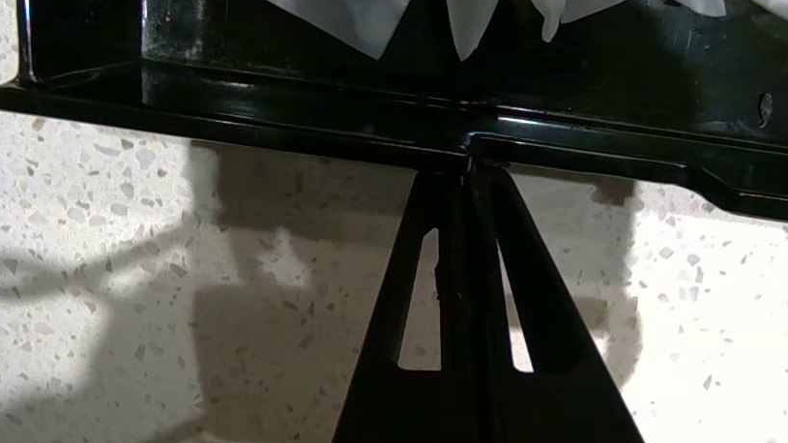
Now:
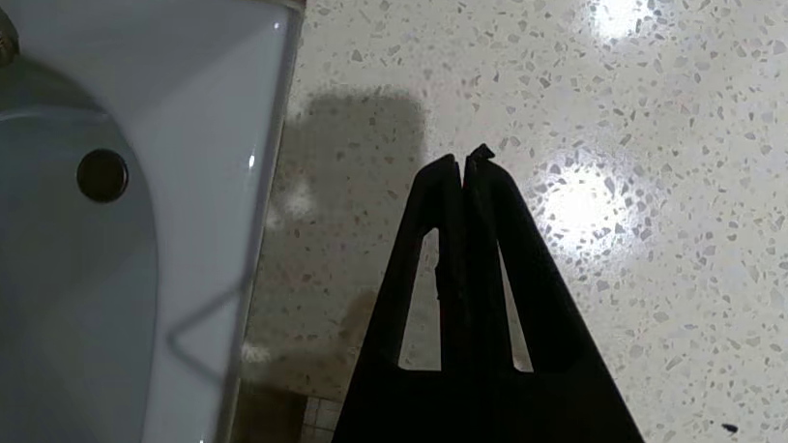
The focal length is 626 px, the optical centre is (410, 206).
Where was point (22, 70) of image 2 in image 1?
out of view
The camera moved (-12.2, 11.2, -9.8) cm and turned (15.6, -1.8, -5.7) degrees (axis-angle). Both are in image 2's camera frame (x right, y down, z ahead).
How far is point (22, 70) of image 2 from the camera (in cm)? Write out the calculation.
Same point in image 1: out of view, so can't triangulate
Depth: about 55.8 cm
